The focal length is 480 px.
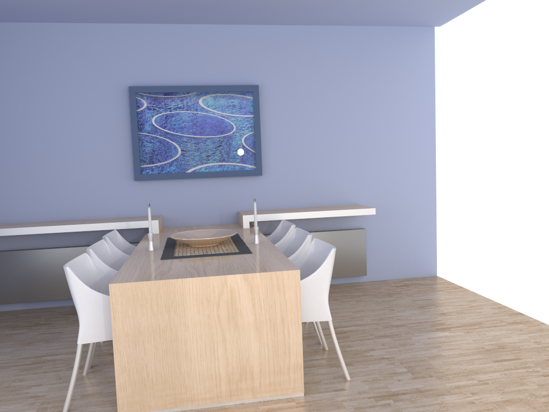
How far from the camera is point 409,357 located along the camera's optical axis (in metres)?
3.12

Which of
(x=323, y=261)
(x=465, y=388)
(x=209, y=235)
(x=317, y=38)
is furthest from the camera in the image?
(x=317, y=38)

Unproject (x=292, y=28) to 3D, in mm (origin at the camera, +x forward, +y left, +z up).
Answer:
(4816, -182, 1800)

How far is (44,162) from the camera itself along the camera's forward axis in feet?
14.8

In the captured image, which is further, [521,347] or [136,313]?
[521,347]

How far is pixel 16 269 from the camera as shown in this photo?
14.7 ft

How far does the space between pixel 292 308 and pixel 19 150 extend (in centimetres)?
331

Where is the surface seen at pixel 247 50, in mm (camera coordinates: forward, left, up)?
(4758, 266, 1553)

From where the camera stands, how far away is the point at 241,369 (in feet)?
8.48

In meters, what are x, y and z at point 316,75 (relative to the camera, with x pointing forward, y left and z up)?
(4.89, -0.43, 1.34)

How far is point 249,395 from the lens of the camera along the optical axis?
8.54ft

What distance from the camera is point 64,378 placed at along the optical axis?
301 centimetres

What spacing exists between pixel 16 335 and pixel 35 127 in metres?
1.90

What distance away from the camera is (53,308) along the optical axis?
4.58 meters

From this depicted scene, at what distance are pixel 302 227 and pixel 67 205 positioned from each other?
2.34m

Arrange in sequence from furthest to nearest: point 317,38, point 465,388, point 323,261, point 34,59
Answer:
point 317,38, point 34,59, point 323,261, point 465,388

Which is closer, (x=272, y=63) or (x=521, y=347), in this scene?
(x=521, y=347)

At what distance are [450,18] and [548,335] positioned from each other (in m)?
3.14

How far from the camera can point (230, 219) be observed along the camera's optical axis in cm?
486

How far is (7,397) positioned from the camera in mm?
2777

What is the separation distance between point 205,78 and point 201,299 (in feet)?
9.27

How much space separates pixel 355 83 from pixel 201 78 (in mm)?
1589

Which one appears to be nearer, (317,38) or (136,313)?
(136,313)
